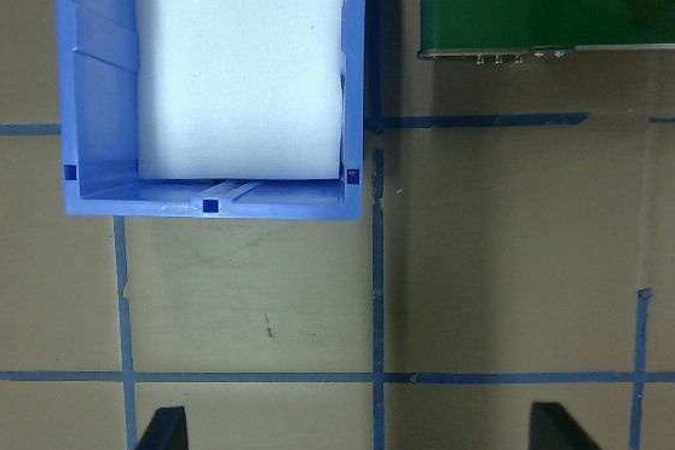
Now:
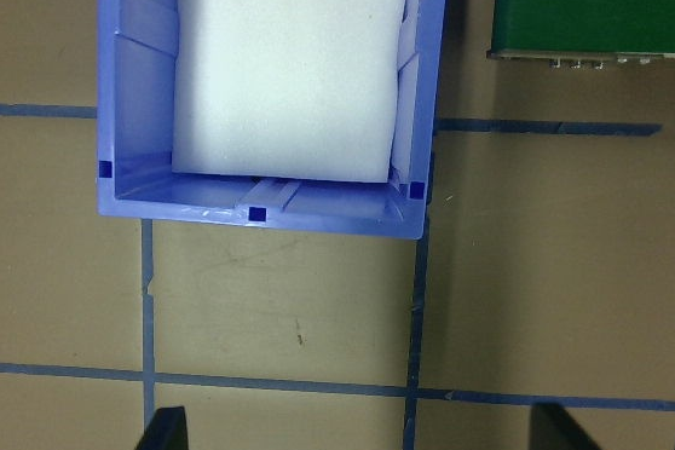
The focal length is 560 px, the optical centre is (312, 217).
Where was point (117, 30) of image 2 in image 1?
[75, 47]
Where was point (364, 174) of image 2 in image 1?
[316, 172]
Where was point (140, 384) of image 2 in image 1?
[121, 384]
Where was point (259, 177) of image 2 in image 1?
[220, 179]
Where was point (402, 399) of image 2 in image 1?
[369, 385]
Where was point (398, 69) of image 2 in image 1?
[341, 74]
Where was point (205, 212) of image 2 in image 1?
[162, 206]
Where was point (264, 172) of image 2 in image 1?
[224, 174]
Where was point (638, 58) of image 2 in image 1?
[553, 51]
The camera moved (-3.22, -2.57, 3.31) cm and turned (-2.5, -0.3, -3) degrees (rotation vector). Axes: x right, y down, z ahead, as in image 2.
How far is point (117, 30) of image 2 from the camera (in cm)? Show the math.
Same point in image 1: (75, 47)
Lens distortion: small
With the camera's turn undone = (75, 47) rotated by (2.5, 0.3, 3) degrees = (85, 8)
Disparity in x = 85 − 117 = -32 px
Pixels from centre = 85 − 312 = -227 px
Depth = (focal length × move right − pixels from centre × move ahead) / disparity = (560 × (-3.22) − (-227) × 3.31) / (-32) = (-1803.2 − (-751.37)) / (-32) = -1051.83 / (-32) = 32.9 cm
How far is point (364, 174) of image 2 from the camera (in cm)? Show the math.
Same point in image 1: (316, 172)
Lens distortion: small
With the camera's turn undone = (316, 172) rotated by (2.5, 0.3, 3) degrees = (322, 148)
Disparity in x = 322 − 364 = -42 px
Pixels from centre = 322 − 312 = 10 px
Depth = (focal length × move right − pixels from centre × move ahead) / disparity = (560 × (-3.22) − 10 × 3.31) / (-42) = (-1803.2 − 33.1) / (-42) = -1836.3 / (-42) = 43.7 cm
